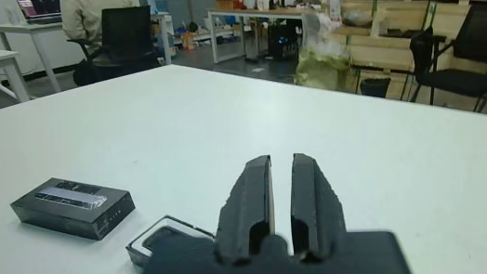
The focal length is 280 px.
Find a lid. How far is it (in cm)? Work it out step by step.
Position in the image: (72, 207)
Edges: (18, 199), (124, 217)
Apparent size = √((124 − 18)² + (217 − 199)²) = 108 px
Actual size ≈ 11.8 cm
Depth = focal length × actual size ÷ apparent size = 280 × 11.8 ÷ 108 = 30.6 cm
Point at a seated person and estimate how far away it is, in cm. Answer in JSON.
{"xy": [86, 5], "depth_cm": 165.8}
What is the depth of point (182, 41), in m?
4.146
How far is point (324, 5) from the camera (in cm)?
314.6
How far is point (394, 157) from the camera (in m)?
0.419
